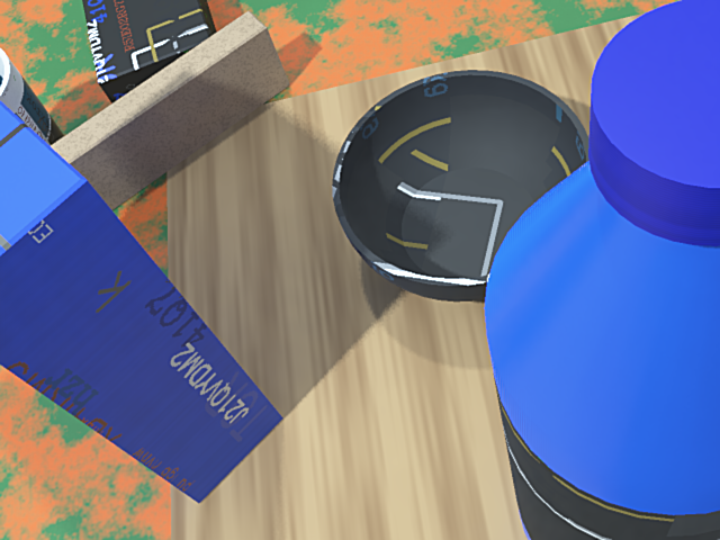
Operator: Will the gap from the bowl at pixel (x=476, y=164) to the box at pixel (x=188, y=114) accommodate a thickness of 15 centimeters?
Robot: no
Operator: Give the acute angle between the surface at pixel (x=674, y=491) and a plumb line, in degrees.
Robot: 0
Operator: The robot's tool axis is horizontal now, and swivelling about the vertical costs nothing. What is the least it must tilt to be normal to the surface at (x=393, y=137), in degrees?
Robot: 21
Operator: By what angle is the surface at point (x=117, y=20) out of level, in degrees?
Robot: 0
